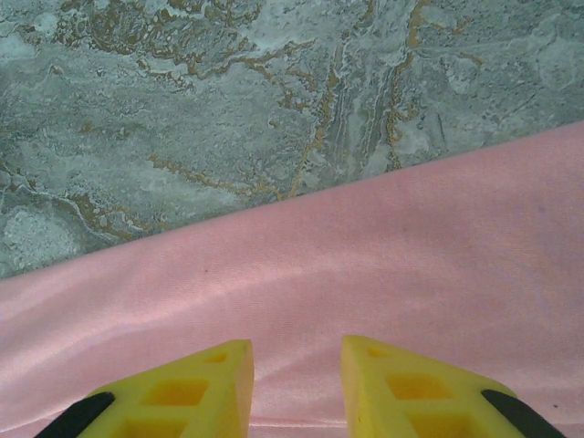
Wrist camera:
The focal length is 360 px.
How far off is the spot at pixel [253, 172] from whoever took this picture? (Unit: centimeters)

15.2 centimetres.

The spot at pixel [427, 187] or the spot at pixel [32, 153], which one's closer?

The spot at pixel [427, 187].

Would you say the spot at pixel [539, 129] is behind the spot at pixel [123, 188], depth-wise, from the camera's view? Yes or no?

No.

I'm wondering how far the spot at pixel [539, 129] is from the spot at pixel [32, 153]. (Unit: centimeters)

23.9 centimetres.

Tell me the distance between the camera and the spot at pixel [157, 320]. (Unit: centimeters)

16.6 centimetres.

How distant is the spot at pixel [427, 187] from the spot at pixel [253, 172]? (Unit: centimeters)

7.0 centimetres.

Guess how far the spot at pixel [402, 227] is from the lens. (Unit: centimeters)

13.2 centimetres.

I'm wondering how far the spot at pixel [402, 227] is from the spot at pixel [123, 188]. (Unit: centimeters)

13.2 centimetres.

